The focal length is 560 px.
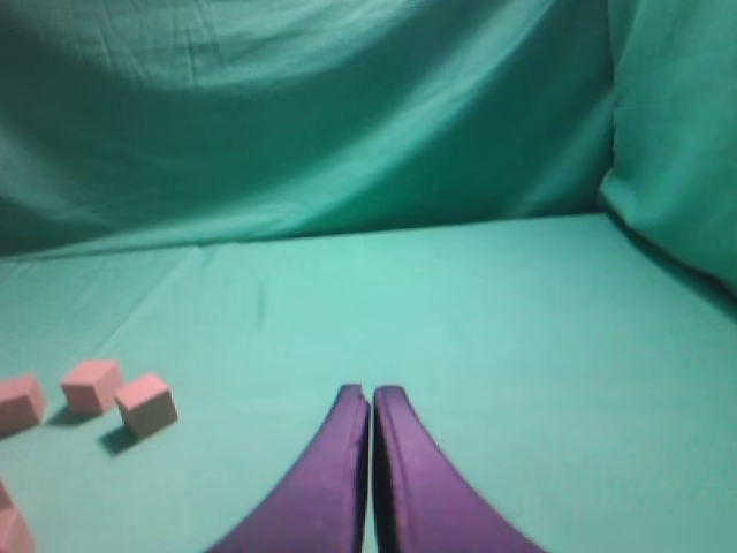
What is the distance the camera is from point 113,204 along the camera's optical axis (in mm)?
795

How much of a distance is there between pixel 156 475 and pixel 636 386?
0.311m

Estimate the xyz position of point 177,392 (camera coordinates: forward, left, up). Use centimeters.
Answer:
(43.5, 14.8, -10.4)

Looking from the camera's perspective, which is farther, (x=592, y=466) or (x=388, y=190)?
(x=388, y=190)

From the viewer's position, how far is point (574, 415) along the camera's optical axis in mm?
353

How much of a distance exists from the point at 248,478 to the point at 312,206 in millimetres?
470

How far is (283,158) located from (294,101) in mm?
75

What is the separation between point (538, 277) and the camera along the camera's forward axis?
0.530 meters

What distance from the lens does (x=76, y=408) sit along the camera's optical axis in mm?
430

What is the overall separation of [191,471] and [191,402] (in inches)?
2.99

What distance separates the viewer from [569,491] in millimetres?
301

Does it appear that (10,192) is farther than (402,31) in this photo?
Yes

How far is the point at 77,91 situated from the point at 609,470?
747 mm

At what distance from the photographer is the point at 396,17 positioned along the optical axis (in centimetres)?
68.3

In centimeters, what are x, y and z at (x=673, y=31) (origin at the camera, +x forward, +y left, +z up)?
(54.4, -28.8, 21.4)

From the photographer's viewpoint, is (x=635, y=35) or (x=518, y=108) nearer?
(x=635, y=35)

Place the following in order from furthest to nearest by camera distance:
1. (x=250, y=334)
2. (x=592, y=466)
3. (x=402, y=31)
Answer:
(x=402, y=31)
(x=250, y=334)
(x=592, y=466)

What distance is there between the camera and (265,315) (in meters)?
0.531

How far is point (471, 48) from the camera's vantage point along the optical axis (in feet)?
2.290

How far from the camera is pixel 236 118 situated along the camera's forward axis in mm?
740

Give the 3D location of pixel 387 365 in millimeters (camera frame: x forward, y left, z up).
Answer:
(431, -12, -84)

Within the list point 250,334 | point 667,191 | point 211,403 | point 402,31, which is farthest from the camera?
point 402,31

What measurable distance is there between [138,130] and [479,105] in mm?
448
